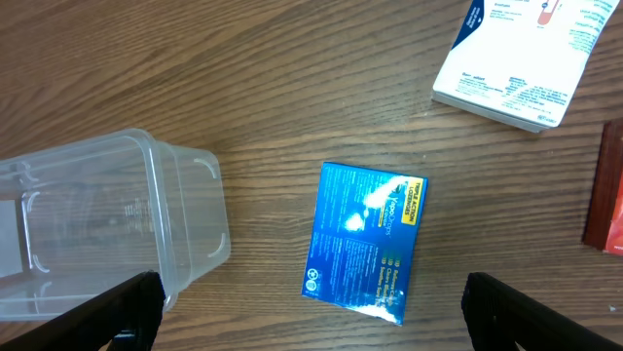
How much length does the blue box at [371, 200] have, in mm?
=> 111 mm
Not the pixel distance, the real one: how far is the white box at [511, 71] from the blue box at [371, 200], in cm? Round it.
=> 13 cm
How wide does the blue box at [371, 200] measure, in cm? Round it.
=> 8 cm
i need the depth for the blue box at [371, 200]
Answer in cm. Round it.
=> 24 cm
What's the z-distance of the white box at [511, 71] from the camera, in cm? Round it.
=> 20 cm
